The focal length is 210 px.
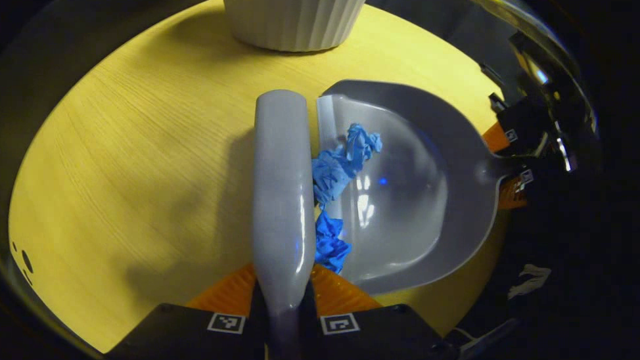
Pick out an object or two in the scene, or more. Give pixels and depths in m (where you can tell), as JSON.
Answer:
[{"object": "scraps", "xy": [339, 168]}, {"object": "grey broom", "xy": [280, 190]}, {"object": "grey dustpan", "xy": [422, 190]}, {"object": "yellow table", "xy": [127, 157], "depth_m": 0.149}]

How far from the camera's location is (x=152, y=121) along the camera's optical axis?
0.164 metres

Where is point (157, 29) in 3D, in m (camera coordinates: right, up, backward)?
(-0.289, 0.323, -0.202)

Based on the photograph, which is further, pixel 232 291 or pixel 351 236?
pixel 351 236

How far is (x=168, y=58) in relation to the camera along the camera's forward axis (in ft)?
0.617

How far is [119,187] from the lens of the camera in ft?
0.459

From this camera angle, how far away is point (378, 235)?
177 millimetres

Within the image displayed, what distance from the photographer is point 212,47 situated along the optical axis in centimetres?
20.4

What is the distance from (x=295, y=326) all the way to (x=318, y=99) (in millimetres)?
212

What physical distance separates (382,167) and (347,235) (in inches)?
3.15

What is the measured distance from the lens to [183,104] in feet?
0.577

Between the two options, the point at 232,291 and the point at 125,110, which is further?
the point at 125,110

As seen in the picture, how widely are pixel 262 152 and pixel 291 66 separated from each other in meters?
0.166

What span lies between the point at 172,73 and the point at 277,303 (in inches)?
11.48

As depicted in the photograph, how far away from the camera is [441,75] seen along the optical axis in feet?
0.847

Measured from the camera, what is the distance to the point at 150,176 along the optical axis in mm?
151

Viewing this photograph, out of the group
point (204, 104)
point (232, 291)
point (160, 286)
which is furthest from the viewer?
point (204, 104)

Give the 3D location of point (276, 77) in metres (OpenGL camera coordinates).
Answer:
(-0.045, 0.129, -0.203)
